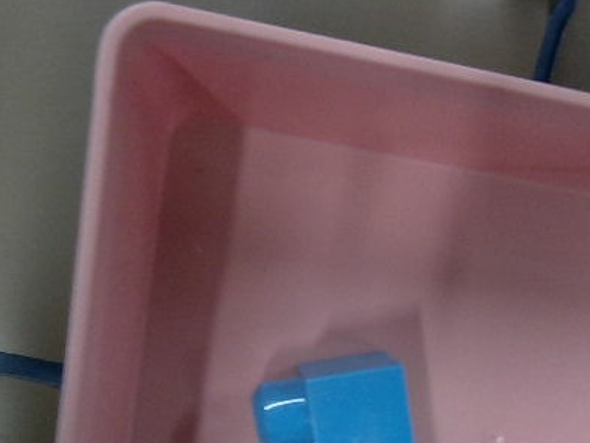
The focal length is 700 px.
Operator: Roughly how much farther back than pixel <481, 122> is pixel <469, 357>?
A) 14.5cm
B) 7.4cm
Robot: B
Operator: What's the depth to pixel <404, 414>?
A) 13.1cm
B) 26.1cm
C) 51.8cm
Robot: B
Operator: Pixel <469, 357> and pixel <537, 190>: distance?
A) 4.2cm
B) 7.8cm
C) 14.4cm
Robot: B
Operator: Work out how far pixel <21, 190> is from the camera's viewpoint.
A) 28.1cm
B) 53.6cm
C) 14.7cm
Robot: A
Operator: For this image, determine the depth of pixel <537, 190>.
A) 45.7cm
B) 69.1cm
C) 30.2cm
D) 104.6cm
Robot: C
